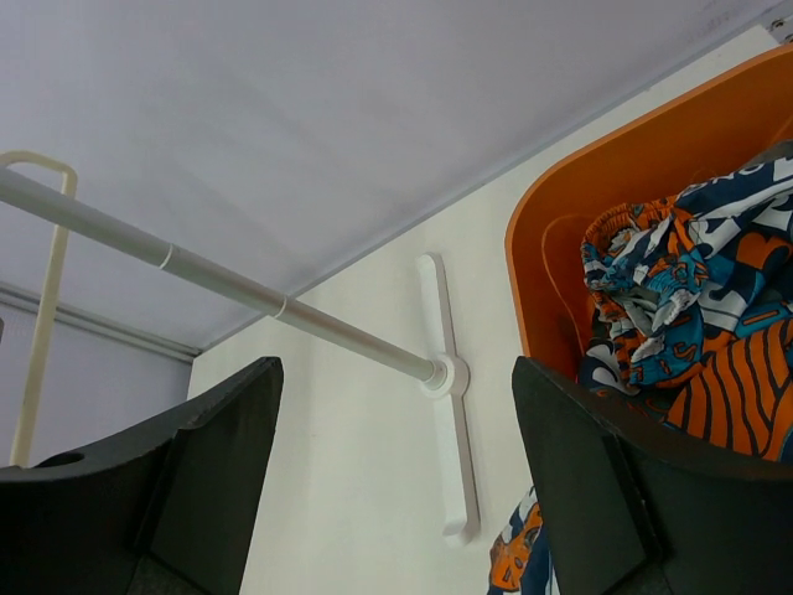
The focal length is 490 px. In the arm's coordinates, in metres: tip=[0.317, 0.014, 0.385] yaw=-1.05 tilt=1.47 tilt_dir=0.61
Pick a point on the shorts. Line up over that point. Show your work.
Shorts: at (694, 310)
Where the gripper would land: (689, 515)
Error right in the picture ≈ 0.065 m
Error up in the picture ≈ 0.107 m
Picture right, in the arm's axes = (cos(yaw), sin(yaw)) = (cos(-1.05), sin(-1.05)) = (0.498, -0.867)
Picture up, in the arm's axes = (-sin(yaw), cos(yaw)) = (0.867, 0.498)
Move = error right * picture right + error up * picture up = 0.065 * (0.498, -0.867) + 0.107 * (0.867, 0.498) = (0.125, -0.003) m
Target = tip + move = (0.317, 0.014) + (0.125, -0.003) = (0.442, 0.011) m
Length of the move = sqrt(0.125^2 + (-0.003)^2) = 0.125 m
Lined up before the move (within 0.02 m)? 0.125 >= 0.02, so no
